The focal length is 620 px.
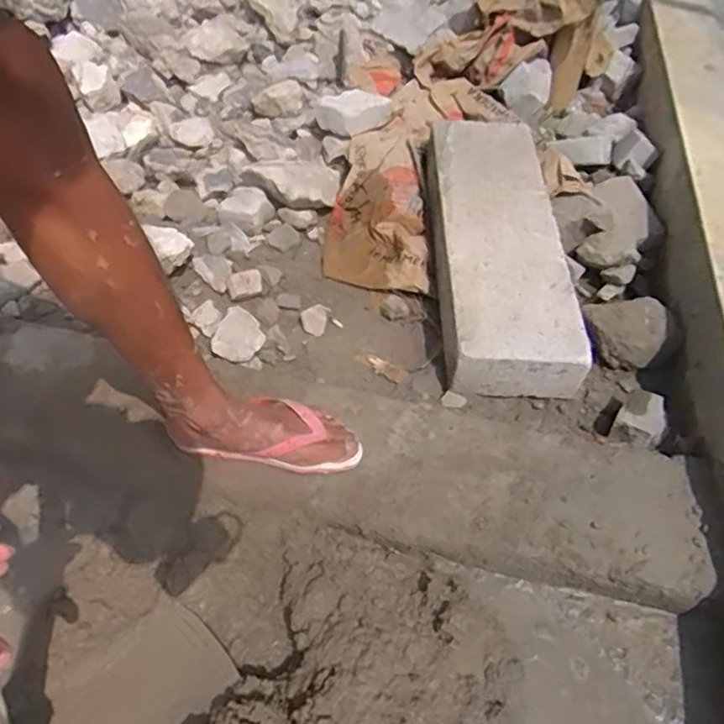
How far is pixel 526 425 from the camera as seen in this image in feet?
2.959

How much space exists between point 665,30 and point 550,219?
944 millimetres

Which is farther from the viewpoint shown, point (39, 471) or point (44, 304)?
point (44, 304)

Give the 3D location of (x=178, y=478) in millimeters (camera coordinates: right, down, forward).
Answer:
(-247, 157, 833)

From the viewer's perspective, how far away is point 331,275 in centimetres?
114.1

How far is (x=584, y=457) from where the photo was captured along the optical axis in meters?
0.847

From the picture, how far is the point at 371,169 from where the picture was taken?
1227 millimetres

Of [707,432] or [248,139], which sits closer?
[707,432]

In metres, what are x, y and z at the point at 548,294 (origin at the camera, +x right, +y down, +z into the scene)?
(0.286, -0.104, 0.951)

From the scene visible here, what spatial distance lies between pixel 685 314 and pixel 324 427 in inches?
25.25

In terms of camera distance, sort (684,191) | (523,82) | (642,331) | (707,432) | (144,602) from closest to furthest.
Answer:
(144,602), (707,432), (642,331), (684,191), (523,82)

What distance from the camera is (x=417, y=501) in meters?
0.787

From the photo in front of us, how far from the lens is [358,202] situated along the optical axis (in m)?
1.217

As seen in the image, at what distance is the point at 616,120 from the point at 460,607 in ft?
3.839

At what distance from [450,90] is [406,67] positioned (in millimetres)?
127

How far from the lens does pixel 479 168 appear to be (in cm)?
113.4

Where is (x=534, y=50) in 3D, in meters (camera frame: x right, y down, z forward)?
(0.395, -0.712, 1.414)

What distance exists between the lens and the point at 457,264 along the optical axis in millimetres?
989

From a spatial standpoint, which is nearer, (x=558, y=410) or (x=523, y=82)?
(x=558, y=410)

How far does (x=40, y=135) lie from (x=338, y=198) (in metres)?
0.837

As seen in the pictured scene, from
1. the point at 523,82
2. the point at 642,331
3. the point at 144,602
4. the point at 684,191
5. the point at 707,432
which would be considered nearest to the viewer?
the point at 144,602

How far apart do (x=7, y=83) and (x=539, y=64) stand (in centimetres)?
126.9

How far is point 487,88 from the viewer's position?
1.414 metres
